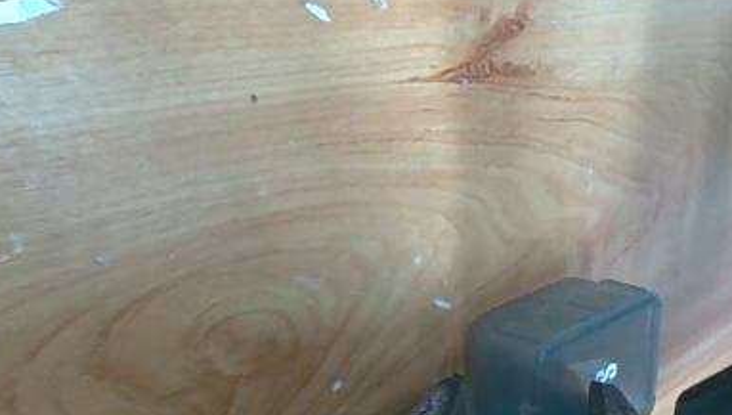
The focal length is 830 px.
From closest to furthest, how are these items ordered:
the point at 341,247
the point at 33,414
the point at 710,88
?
the point at 33,414 → the point at 341,247 → the point at 710,88

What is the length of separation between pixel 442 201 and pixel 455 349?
29mm

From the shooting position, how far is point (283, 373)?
4.98 inches

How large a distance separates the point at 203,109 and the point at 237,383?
0.126 feet

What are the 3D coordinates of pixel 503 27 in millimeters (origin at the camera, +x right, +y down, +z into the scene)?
(24, -31, 144)

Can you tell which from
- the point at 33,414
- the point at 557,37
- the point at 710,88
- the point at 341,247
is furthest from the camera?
the point at 710,88

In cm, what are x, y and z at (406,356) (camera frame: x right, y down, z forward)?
(0.7, 2.6, 14.3)

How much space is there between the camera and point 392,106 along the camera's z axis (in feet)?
0.430

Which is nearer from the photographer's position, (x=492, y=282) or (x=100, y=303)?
(x=100, y=303)

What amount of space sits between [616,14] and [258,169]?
3.38 inches

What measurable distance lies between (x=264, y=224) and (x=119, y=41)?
0.030 meters

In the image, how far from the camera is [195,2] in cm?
10.9

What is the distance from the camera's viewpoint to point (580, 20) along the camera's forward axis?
0.514 feet

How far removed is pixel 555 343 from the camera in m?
0.134

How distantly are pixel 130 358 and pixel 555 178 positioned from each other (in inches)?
3.41

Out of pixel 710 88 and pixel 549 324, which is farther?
pixel 710 88

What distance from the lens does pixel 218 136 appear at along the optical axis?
4.47 inches

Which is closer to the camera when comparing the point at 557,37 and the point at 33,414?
the point at 33,414

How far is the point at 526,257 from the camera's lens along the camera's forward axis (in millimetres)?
159

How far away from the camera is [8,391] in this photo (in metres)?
0.102

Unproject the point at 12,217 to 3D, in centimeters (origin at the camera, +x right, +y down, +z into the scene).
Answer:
(-3.8, 0.1, 9.9)

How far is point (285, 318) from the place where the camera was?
12.5 centimetres

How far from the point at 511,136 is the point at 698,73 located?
0.223 feet
